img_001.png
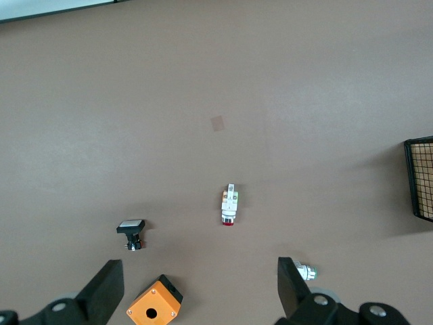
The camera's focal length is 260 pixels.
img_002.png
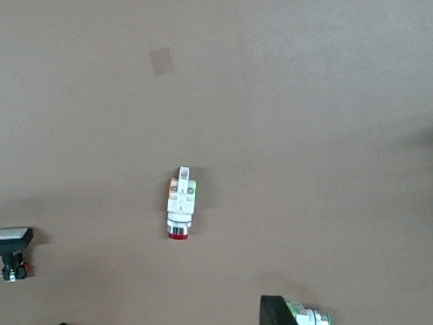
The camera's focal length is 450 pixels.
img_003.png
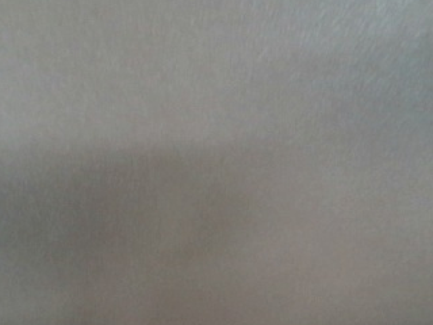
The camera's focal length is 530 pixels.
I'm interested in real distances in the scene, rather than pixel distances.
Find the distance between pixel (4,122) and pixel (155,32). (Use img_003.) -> about 0.046 meters
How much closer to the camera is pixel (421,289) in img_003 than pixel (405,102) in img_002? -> 0.405 meters
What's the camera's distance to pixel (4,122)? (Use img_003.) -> about 0.139 meters
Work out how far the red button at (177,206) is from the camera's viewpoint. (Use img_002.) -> about 0.513 meters
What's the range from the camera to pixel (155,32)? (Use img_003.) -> about 0.138 meters
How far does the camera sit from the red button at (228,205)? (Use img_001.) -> about 0.516 meters
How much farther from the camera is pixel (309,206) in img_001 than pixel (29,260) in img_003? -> 0.398 meters
